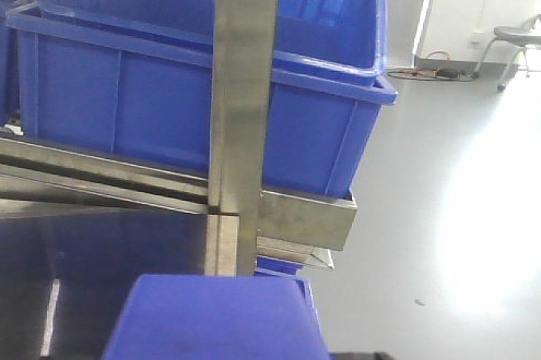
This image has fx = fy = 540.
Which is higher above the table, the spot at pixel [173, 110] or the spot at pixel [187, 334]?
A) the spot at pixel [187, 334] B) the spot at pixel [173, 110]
A
